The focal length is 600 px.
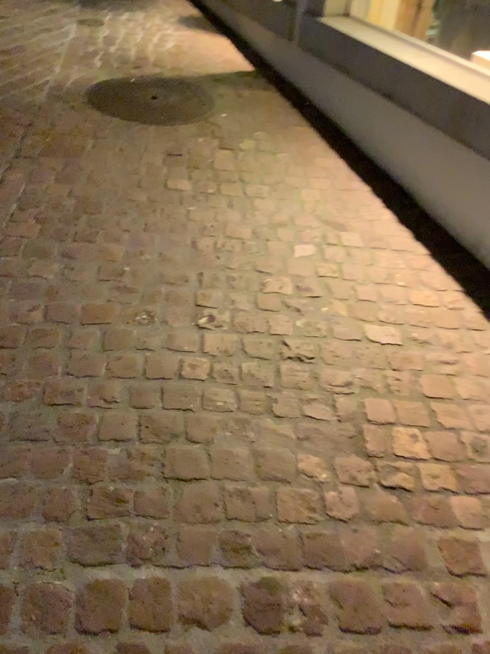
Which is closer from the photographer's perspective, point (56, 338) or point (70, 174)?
point (56, 338)

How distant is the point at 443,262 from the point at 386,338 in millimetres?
571

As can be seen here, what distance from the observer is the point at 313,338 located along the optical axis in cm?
189

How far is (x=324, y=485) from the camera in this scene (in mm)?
1462

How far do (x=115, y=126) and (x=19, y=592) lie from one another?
234 cm

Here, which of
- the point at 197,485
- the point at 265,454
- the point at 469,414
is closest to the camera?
the point at 197,485

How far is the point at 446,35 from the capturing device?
308 cm

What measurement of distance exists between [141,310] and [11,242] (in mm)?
591

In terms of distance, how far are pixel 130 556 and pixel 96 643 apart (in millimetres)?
184

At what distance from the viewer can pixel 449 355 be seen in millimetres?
1925

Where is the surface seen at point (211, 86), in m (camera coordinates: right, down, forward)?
(-0.20, -1.41, 3.52)

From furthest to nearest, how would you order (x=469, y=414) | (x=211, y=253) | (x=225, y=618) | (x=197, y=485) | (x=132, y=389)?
(x=211, y=253) → (x=469, y=414) → (x=132, y=389) → (x=197, y=485) → (x=225, y=618)

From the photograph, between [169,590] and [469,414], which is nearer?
[169,590]

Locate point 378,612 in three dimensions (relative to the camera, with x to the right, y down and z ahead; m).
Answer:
(0.28, 0.59, 1.24)

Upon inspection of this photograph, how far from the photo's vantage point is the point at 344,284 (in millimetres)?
2134

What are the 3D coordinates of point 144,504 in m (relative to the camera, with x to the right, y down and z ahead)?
(-0.23, 0.40, 1.35)

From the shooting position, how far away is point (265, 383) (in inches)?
67.0

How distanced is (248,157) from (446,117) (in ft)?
2.96

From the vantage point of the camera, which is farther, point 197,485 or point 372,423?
point 372,423

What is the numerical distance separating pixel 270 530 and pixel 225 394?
423 millimetres

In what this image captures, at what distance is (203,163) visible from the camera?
272 cm

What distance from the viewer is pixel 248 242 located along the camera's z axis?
88.9 inches

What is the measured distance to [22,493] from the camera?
4.39 feet
